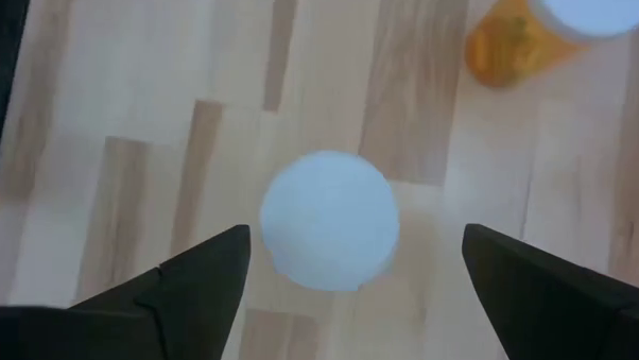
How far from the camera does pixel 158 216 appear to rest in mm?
178

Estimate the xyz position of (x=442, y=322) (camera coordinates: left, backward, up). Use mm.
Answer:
(-62, -172, -72)

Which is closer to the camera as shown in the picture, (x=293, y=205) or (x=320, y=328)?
(x=293, y=205)

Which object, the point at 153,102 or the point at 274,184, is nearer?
the point at 274,184

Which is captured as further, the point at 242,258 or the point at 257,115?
the point at 257,115

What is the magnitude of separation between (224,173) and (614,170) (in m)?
0.20

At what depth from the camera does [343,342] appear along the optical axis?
0.567ft

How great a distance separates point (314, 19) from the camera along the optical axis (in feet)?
0.60

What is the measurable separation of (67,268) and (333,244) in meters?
0.15

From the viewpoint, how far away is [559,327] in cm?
6.7

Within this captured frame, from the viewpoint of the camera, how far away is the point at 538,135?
0.18 meters

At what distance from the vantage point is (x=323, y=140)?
178 millimetres

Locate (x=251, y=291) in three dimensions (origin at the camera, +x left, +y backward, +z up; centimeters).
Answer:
(3.5, -17.5, -5.6)

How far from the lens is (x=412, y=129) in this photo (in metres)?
0.18

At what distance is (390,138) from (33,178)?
7.37 inches

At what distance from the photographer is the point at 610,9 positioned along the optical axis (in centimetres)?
11.2

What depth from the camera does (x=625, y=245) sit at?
17.2 cm

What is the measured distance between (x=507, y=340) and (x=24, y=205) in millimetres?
223

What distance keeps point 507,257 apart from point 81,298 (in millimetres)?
197

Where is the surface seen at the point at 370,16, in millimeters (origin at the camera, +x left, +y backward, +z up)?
(-27, -181, 87)

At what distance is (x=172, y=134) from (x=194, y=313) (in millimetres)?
130
